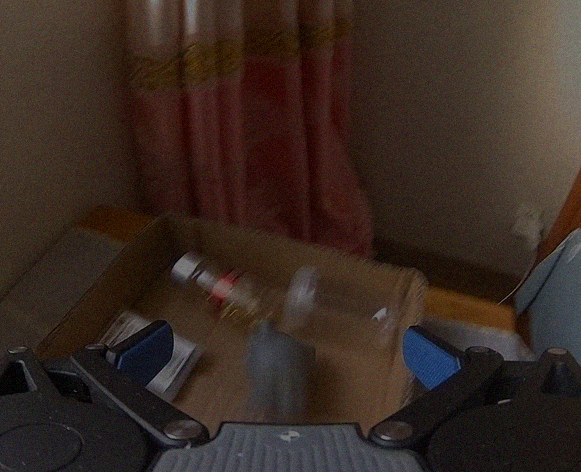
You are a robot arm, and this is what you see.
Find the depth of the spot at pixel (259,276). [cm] 33.8
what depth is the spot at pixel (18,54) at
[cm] 26.9
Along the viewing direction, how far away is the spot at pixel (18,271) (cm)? 34.7
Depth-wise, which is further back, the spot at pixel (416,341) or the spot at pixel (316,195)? spot at pixel (316,195)
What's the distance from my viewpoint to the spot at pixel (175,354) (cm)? 26.4
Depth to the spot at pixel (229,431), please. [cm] 5.6
